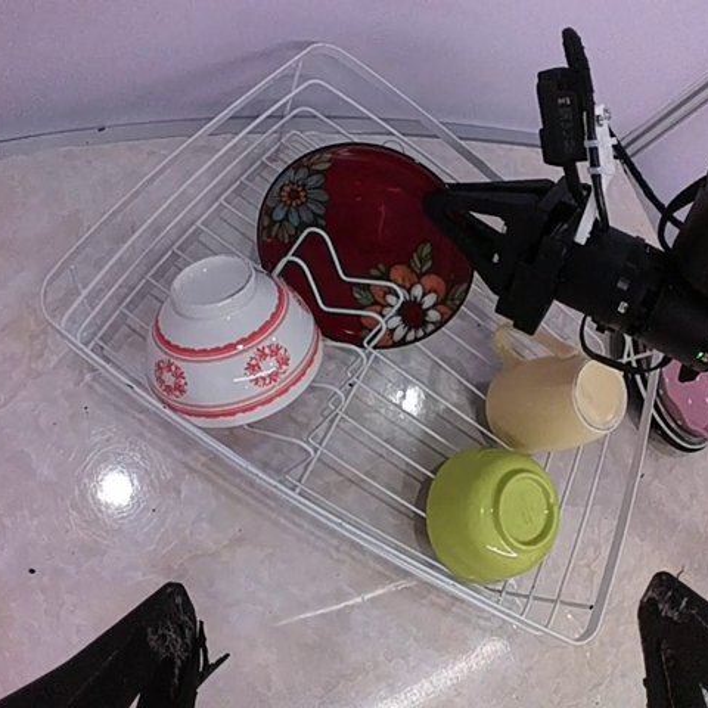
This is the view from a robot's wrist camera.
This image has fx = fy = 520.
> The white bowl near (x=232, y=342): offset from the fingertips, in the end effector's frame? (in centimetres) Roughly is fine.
Move the gripper 9 centimetres to the left, 2 centimetres down and 17 centimetres forward.
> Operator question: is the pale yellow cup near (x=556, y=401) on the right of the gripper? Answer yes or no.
Yes.
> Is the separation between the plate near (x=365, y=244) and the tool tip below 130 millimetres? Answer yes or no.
No.
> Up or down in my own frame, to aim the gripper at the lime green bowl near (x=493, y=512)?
Shift down.
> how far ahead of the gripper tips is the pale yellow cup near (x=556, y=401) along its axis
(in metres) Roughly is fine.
0.25 metres or so.
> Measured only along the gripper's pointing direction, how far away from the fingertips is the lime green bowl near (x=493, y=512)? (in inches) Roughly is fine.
I'd say 8 inches.
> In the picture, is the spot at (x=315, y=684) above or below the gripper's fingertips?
In the picture, the spot at (x=315, y=684) is below the gripper's fingertips.
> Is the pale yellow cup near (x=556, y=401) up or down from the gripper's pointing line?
The gripper should go down.
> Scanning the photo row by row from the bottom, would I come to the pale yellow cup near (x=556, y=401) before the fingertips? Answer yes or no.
No.
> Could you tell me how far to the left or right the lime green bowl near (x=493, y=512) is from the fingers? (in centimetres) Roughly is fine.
Estimate: 6 centimetres to the right.
